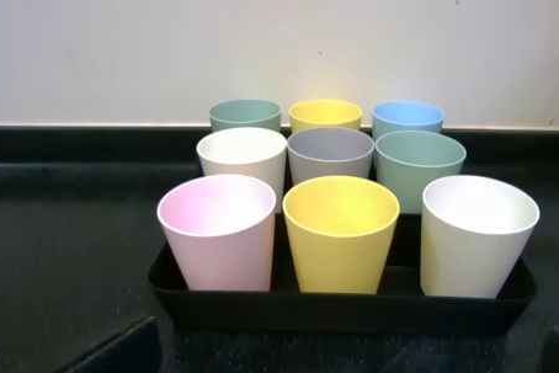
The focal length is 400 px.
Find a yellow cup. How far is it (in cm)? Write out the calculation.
Location: (341, 209)
Edges: (341, 176), (341, 292)
Size in the image = 292 - 176 = 116 px
True size ≈ 8.1 cm
Distance = focal length × true size / size in the image = 400 × 8.1 / 116 = 27.9 cm
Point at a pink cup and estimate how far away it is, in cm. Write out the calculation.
Location: (216, 211)
Edges: (216, 175), (216, 289)
Size in the image = 289 - 175 = 114 px
True size ≈ 7.8 cm
Distance = focal length × true size / size in the image = 400 × 7.8 / 114 = 27.4 cm
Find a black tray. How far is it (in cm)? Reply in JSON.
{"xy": [395, 312], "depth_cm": 25.8}
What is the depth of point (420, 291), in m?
0.313
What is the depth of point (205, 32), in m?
0.422
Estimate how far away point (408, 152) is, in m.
0.356
